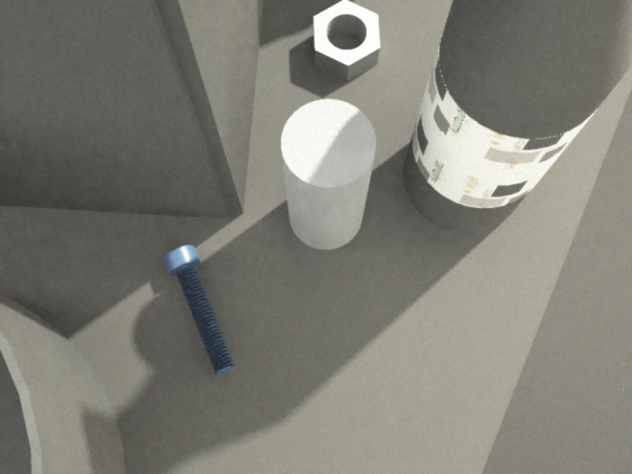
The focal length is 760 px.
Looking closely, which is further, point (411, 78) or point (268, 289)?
point (411, 78)

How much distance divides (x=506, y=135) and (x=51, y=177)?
0.19 m

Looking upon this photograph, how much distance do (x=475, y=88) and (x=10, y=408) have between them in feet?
0.81

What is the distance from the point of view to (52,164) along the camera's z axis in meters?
0.31

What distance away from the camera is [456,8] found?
0.24 m

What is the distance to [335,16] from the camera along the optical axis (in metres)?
0.38

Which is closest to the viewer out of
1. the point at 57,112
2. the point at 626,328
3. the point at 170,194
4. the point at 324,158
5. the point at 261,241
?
the point at 57,112

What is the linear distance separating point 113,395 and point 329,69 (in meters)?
0.19

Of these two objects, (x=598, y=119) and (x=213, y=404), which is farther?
(x=598, y=119)

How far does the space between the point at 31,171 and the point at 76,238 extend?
0.178ft

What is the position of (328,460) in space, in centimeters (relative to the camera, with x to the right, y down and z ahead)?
(0.5, 10.0, 33.9)

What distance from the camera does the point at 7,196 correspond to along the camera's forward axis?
35.7 cm

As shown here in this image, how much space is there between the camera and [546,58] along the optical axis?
22.0cm

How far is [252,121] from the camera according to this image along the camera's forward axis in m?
0.38

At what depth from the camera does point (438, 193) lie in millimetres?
333

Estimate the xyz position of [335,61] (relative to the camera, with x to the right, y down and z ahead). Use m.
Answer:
(0.010, -0.087, 0.377)

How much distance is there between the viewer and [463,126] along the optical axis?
0.880 feet

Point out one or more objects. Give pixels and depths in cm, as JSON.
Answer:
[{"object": "cylinder", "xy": [327, 171], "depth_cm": 28.2}]
